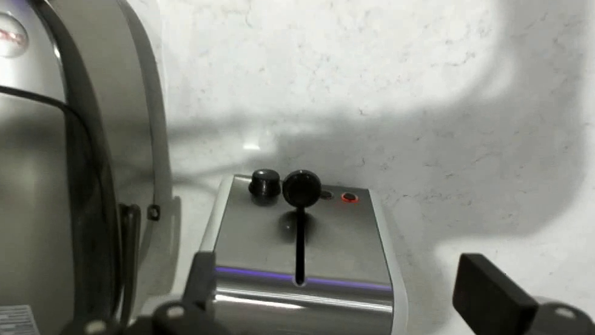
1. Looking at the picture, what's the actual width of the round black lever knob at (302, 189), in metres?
0.031 metres
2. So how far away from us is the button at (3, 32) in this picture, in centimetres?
23.5 centimetres
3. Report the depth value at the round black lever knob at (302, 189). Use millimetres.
360 millimetres
